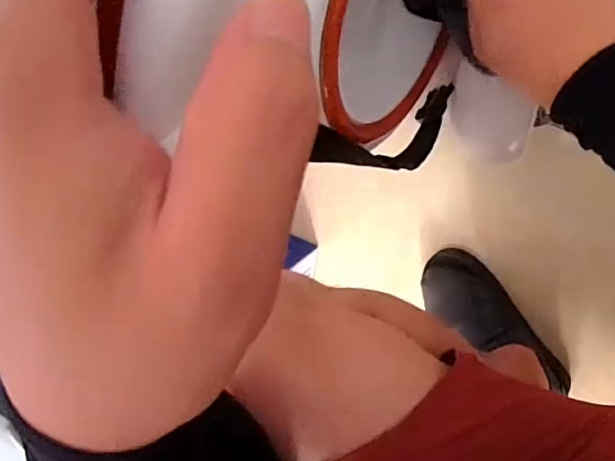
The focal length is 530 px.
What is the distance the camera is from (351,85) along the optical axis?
0.435 meters

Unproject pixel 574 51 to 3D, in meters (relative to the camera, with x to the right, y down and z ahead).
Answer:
(0.141, -0.107, 0.261)

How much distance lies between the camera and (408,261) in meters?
0.697

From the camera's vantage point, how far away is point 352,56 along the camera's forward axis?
1.402 feet

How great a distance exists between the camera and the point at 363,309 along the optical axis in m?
0.382

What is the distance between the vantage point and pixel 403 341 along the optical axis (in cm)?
36.2

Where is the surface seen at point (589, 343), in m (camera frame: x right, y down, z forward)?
(0.350, 0.141, 0.584)

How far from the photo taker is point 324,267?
780 millimetres

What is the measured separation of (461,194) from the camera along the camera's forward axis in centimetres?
62.5

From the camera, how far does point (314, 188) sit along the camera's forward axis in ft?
2.487

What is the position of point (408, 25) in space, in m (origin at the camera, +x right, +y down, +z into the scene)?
(0.070, -0.167, 0.406)

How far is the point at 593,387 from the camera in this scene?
59.8cm
